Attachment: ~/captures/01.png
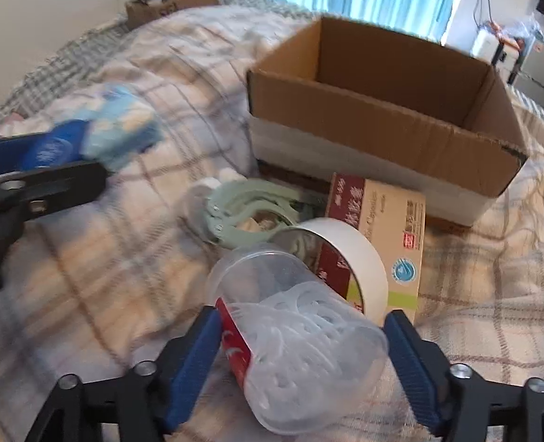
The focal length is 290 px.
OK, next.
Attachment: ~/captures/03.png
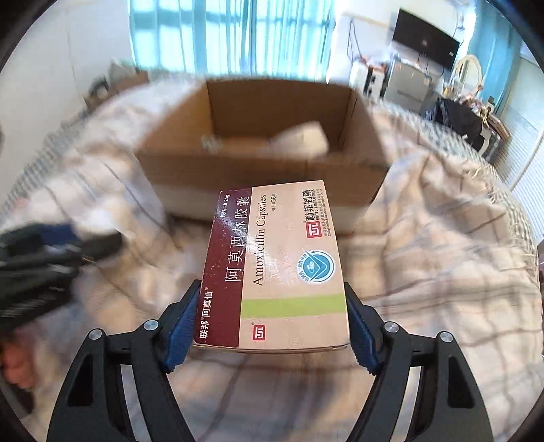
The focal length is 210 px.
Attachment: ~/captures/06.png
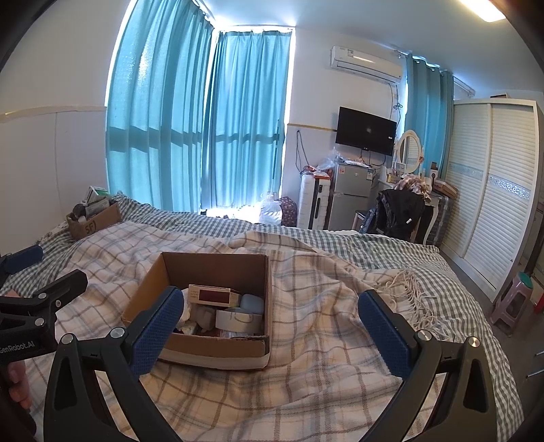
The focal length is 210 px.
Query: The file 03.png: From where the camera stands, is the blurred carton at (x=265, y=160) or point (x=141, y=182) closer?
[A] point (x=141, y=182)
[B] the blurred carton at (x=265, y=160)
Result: [B]
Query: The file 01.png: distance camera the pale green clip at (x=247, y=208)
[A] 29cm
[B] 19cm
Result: [B]
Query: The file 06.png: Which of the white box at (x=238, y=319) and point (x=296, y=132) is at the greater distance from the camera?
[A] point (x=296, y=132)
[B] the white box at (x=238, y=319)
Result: [A]
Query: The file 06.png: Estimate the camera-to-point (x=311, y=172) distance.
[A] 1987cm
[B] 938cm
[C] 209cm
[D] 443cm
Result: [C]
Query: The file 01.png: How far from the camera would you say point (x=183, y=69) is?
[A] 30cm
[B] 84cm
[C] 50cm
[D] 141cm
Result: [A]
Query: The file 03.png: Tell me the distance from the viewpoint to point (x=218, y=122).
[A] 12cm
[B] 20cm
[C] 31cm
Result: [C]
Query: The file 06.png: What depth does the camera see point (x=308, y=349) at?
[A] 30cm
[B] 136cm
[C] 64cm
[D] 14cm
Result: [A]
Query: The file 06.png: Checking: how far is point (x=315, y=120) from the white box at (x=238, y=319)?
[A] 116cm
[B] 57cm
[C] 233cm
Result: [C]
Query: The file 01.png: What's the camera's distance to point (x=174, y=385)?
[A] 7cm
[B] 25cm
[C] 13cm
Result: [A]
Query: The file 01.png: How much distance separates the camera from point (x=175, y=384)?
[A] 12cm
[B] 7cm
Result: [B]
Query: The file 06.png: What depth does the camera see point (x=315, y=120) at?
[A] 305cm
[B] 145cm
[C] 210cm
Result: [C]
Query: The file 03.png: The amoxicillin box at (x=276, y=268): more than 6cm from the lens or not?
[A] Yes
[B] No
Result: [A]
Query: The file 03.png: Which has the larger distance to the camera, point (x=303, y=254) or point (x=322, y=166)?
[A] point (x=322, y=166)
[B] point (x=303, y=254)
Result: [A]
